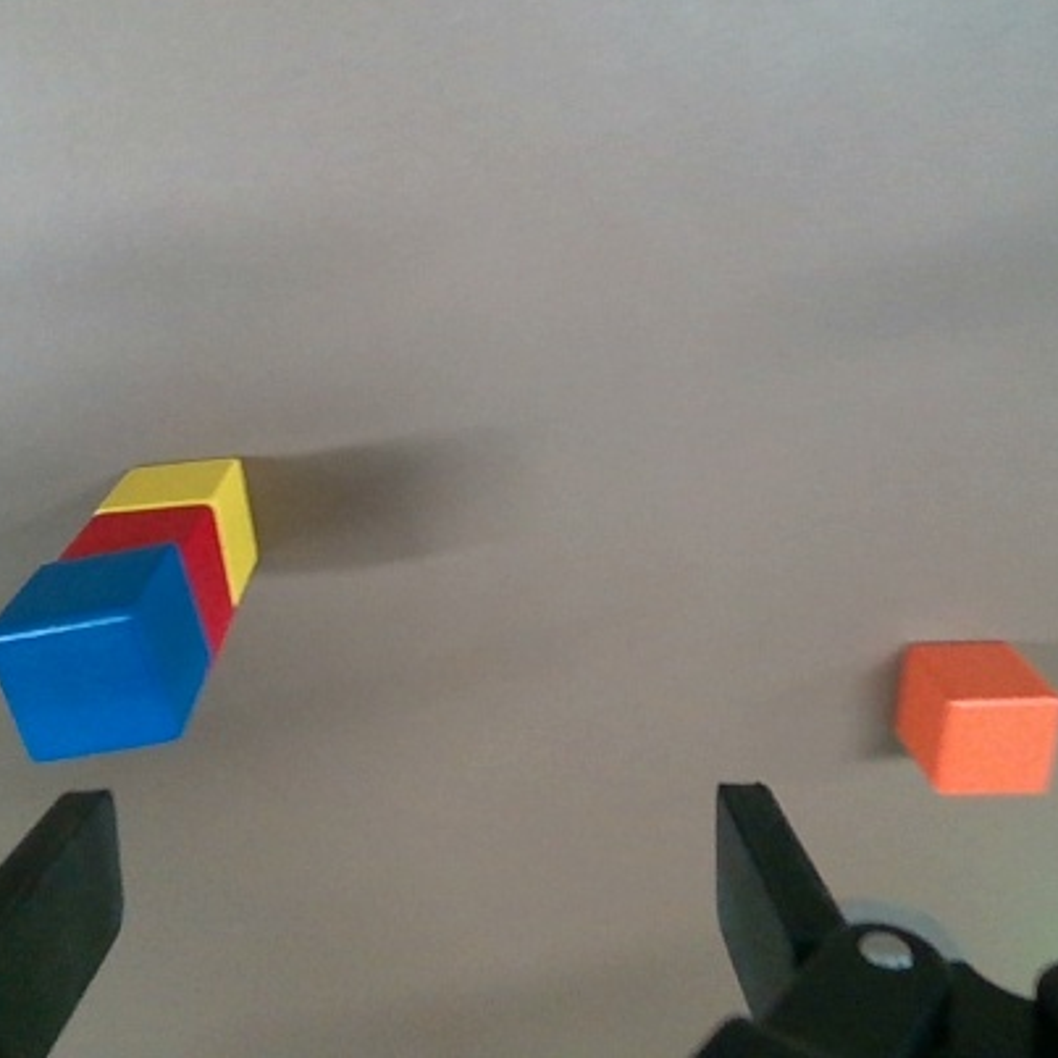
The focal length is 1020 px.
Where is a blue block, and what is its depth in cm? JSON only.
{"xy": [95, 649], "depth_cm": 30.4}
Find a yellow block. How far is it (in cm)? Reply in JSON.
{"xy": [211, 481], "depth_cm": 41.4}
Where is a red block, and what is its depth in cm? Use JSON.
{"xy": [190, 531], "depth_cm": 36.9}
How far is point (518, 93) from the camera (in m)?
0.395
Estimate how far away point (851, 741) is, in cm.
49.7
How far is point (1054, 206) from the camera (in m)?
0.414
